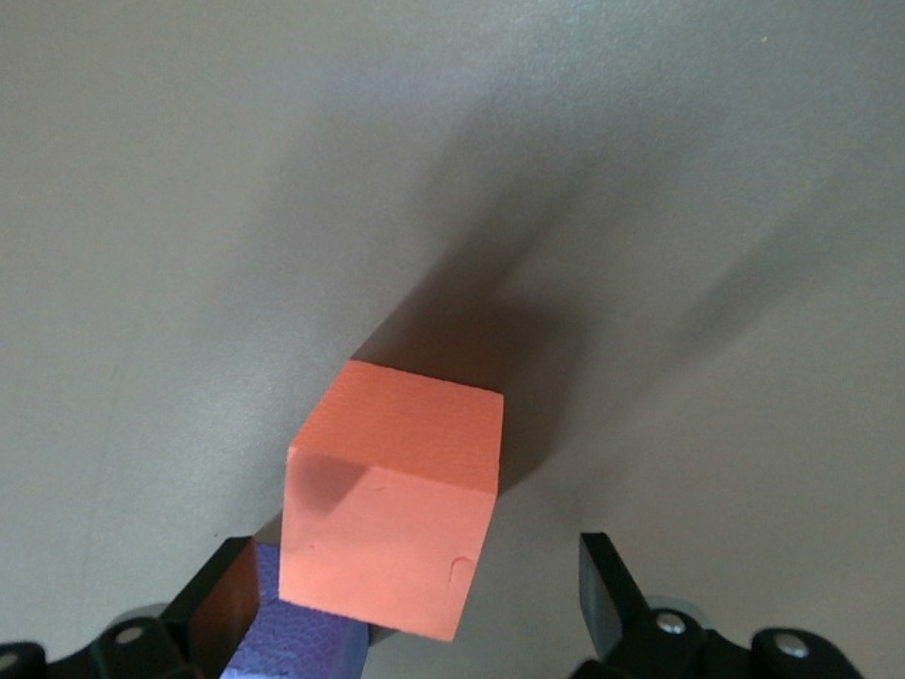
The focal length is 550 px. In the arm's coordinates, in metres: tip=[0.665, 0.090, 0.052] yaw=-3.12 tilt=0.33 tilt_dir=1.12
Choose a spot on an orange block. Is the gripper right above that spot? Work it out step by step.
Orange block: at (393, 459)
Spot straight below the gripper: (419, 541)
Error right in the image: about -0.007 m
Error up in the image: about 0.026 m
Image right, in the arm's axes = (cos(yaw), sin(yaw)) = (cos(-3.12), sin(-3.12)) = (-1.000, -0.022)
Image up, in the arm's axes = (-sin(yaw), cos(yaw)) = (0.022, -1.000)
Move = error right * image right + error up * image up = -0.007 * (-1.000, -0.022) + 0.026 * (0.022, -1.000) = (0.008, -0.026) m
Goal = tip + move = (0.665, 0.090) + (0.008, -0.026) = (0.673, 0.064) m
Length of the move = sqrt(0.008^2 + (-0.026)^2) = 0.027 m
Lined up (within 0.02 m)? 0.027 >= 0.02, so no
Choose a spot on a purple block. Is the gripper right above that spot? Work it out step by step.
Purple block: at (293, 642)
Spot straight below the gripper: (419, 541)
Error right in the image: about -0.056 m
Error up in the image: about -0.071 m
Image right, in the arm's axes = (cos(yaw), sin(yaw)) = (cos(-3.12), sin(-3.12)) = (-1.000, -0.022)
Image up, in the arm's axes = (-sin(yaw), cos(yaw)) = (0.022, -1.000)
Move = error right * image right + error up * image up = -0.056 * (-1.000, -0.022) + (-0.071) * (0.022, -1.000) = (0.054, 0.072) m
Goal = tip + move = (0.665, 0.090) + (0.054, 0.072) = (0.719, 0.162) m
Length of the move = sqrt(0.054^2 + 0.072^2) = 0.090 m
Lined up (within 0.02 m)? 0.090 >= 0.02, so no
